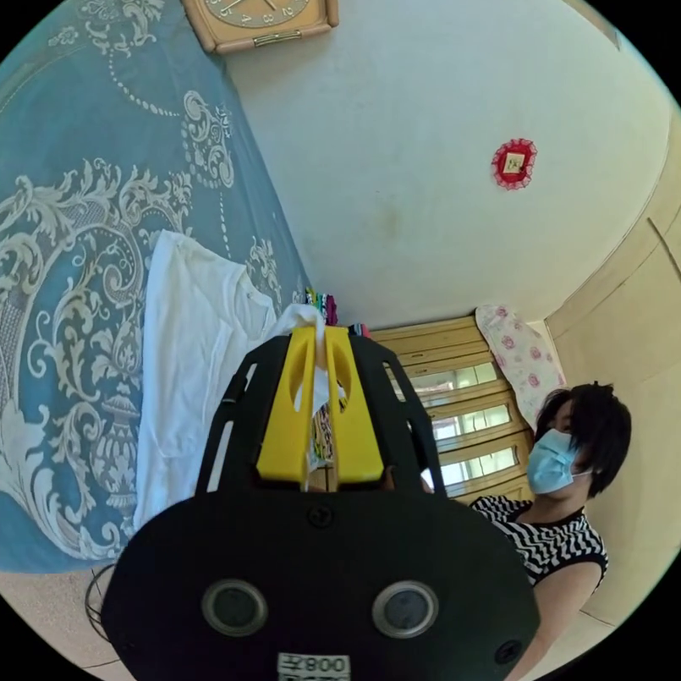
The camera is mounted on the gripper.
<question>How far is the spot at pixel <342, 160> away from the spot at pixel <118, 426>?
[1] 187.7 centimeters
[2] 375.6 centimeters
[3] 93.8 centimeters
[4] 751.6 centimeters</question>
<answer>[3] 93.8 centimeters</answer>
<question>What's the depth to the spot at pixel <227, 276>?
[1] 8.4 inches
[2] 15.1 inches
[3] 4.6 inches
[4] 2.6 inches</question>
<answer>[2] 15.1 inches</answer>
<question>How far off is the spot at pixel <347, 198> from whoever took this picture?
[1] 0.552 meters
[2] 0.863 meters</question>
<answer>[2] 0.863 meters</answer>
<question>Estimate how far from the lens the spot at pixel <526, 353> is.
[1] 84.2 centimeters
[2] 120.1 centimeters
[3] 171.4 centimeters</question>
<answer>[3] 171.4 centimeters</answer>
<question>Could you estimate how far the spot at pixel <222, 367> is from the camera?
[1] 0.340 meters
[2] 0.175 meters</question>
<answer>[1] 0.340 meters</answer>
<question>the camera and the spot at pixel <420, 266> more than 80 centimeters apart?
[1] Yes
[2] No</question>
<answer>[1] Yes</answer>
